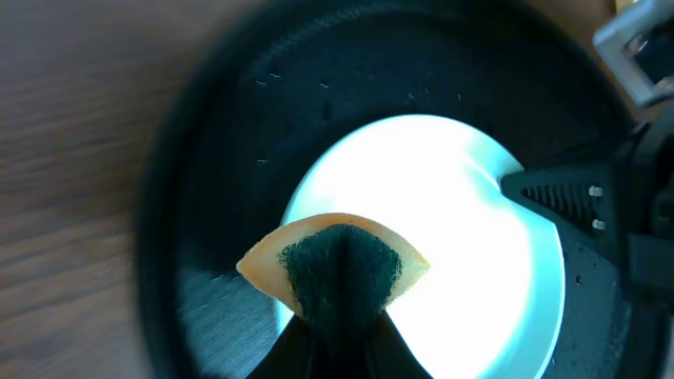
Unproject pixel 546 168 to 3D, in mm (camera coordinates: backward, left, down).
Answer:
(-200, -121, -12)

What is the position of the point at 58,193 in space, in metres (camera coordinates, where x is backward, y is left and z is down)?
(-0.173, 0.144, 0.002)

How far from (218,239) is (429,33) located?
20.3 centimetres

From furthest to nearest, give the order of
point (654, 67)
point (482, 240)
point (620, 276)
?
1. point (482, 240)
2. point (620, 276)
3. point (654, 67)

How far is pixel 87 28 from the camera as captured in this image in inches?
7.42

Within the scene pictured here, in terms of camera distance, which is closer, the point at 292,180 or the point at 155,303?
the point at 155,303

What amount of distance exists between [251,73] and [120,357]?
168 millimetres

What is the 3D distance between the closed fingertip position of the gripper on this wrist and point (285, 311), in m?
0.108

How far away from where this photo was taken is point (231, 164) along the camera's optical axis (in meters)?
0.197

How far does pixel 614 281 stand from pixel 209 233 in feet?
0.999

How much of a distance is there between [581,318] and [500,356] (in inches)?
3.17

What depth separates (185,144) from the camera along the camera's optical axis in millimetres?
189

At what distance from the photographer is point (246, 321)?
187 millimetres

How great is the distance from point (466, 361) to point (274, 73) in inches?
8.71

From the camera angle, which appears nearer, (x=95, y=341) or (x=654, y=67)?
(x=654, y=67)

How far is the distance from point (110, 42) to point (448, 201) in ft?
0.741

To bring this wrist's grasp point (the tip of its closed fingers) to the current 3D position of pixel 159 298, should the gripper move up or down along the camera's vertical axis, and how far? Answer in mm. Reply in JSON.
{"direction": "down", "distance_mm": 23}

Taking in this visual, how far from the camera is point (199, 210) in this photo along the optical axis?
0.189 meters

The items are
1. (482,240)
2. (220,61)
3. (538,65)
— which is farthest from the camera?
(538,65)

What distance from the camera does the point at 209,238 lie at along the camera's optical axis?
7.42 inches

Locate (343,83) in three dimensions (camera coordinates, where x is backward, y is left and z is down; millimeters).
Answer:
(-224, -2, -70)

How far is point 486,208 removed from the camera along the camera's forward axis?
23.9cm

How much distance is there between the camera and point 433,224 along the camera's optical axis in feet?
0.743

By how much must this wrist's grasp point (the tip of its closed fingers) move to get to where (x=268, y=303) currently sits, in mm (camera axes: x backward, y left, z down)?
(-97, 40, 30)

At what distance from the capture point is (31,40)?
0.180m

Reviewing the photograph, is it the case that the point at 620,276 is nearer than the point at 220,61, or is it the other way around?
the point at 620,276

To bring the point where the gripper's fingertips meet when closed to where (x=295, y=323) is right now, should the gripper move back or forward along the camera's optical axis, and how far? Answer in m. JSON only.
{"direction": "back", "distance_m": 0.022}
